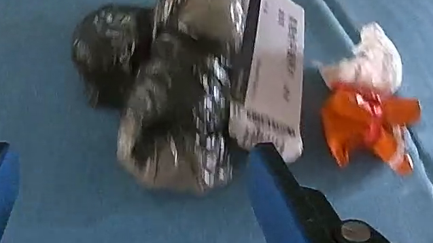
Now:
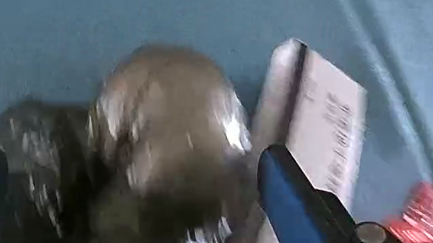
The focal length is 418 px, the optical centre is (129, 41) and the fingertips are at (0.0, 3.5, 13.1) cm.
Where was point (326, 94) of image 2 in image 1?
[277, 9]
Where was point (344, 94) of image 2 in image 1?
[290, 10]
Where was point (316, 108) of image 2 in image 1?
[270, 17]
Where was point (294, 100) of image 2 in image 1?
[257, 12]
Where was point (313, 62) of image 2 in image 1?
out of view
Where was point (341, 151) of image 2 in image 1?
[292, 43]
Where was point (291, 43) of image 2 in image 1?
out of view
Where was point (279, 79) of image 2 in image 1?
[245, 1]
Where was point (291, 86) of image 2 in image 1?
[253, 5]
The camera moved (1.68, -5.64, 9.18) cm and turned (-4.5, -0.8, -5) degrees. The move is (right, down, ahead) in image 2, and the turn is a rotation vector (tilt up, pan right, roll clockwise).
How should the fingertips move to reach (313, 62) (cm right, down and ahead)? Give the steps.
Same point in image 1: out of view, so can't triangulate
Depth by eye ≈ 17.1 cm
Right of the camera ≈ 8.1 cm
Down from the camera ≈ 0.9 cm
Offset = (right, down, depth) - fingertips = (8.1, 0.9, 17.1) - (0.0, 3.5, 13.1) = (8.1, -2.6, 4.0) cm
Is that point where the fingertips would close? no
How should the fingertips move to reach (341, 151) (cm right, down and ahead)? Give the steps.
Same point in image 1: (292, 43)
Lens distortion: too large to triangulate
Depth by eye ≈ 15.3 cm
Right of the camera ≈ 8.8 cm
Down from the camera ≈ 4.6 cm
Offset = (right, down, depth) - fingertips = (8.8, 4.6, 15.3) - (0.0, 3.5, 13.1) = (8.8, 1.1, 2.2) cm
Is that point where the fingertips would close? no
